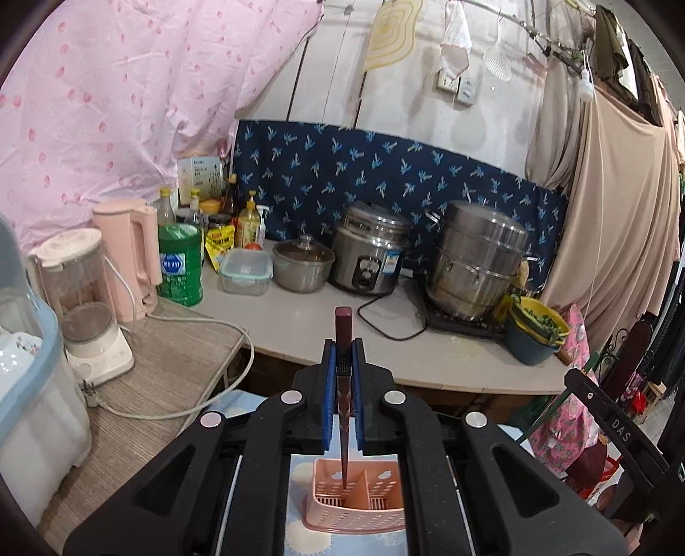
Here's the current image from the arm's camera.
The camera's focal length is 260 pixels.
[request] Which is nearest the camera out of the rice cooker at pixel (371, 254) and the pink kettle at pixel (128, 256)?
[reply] the pink kettle
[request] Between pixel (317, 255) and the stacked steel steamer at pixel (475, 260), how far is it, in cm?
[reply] approx. 44.4 cm
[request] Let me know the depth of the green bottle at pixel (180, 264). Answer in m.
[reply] approx. 0.509 m
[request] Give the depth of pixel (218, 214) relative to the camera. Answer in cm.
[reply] approx. 79.1 cm
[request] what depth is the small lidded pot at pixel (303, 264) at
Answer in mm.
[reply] approx. 724 mm
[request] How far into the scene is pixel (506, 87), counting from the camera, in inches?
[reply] approx. 30.9 in
